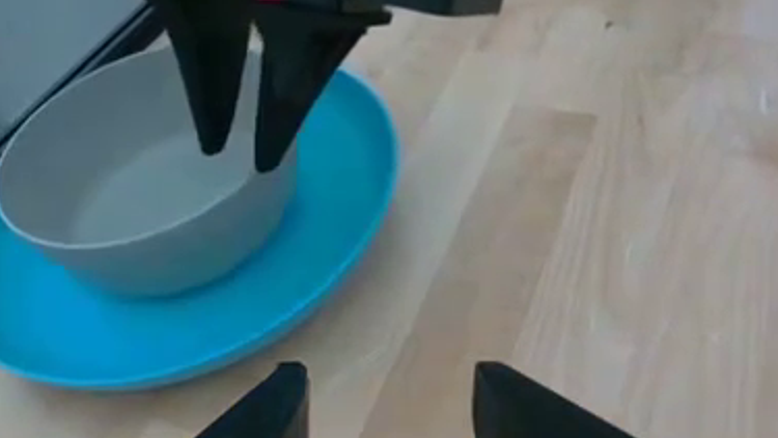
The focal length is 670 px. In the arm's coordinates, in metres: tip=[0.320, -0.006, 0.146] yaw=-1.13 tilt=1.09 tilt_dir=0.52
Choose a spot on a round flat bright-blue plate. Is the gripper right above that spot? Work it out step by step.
Round flat bright-blue plate: pixel (312, 243)
Where the gripper would land: below the picture
Error right in the picture ≈ -0.046 m
Error up in the picture ≈ 0.192 m
Picture right, in the arm's axes = (cos(yaw), sin(yaw)) = (cos(-1.13), sin(-1.13)) = (0.427, -0.904)
Picture up, in the arm's axes = (-sin(yaw), cos(yaw)) = (0.904, 0.427)
Move = error right · picture right + error up · picture up = -0.046 · (0.427, -0.904) + 0.192 · (0.904, 0.427) = (0.154, 0.124) m
New position = tip + move = (0.320, -0.006) + (0.154, 0.124) = (0.474, 0.118) m
Distance to move = √(0.154² + 0.124²) = 0.198 m
Lined up (within 0.02 m)? 0.198 ≥ 0.02, so no
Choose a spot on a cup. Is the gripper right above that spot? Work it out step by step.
Cup: pixel (140, 194)
Where the gripper would land: below the picture
Error right in the picture ≈ -0.156 m
Error up in the picture ≈ 0.254 m
Picture right, in the arm's axes = (cos(yaw), sin(yaw)) = (cos(-1.13), sin(-1.13)) = (0.427, -0.904)
Picture up, in the arm's axes = (-sin(yaw), cos(yaw)) = (0.904, 0.427)
Move = error right · picture right + error up · picture up = -0.156 · (0.427, -0.904) + 0.254 · (0.904, 0.427) = (0.163, 0.249) m
New position = tip + move = (0.320, -0.006) + (0.163, 0.249) = (0.483, 0.243) m
Distance to move = √(0.163² + 0.249²) = 0.298 m
Lined up (within 0.02 m)? 0.298 ≥ 0.02, so no
